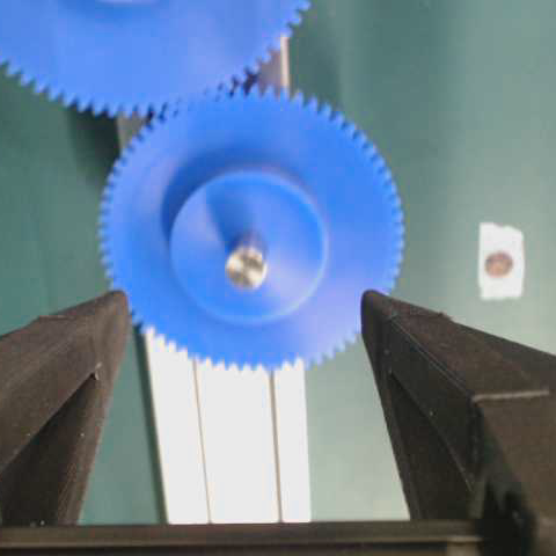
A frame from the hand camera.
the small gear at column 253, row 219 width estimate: 0.101 meters
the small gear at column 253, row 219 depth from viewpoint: 0.238 meters
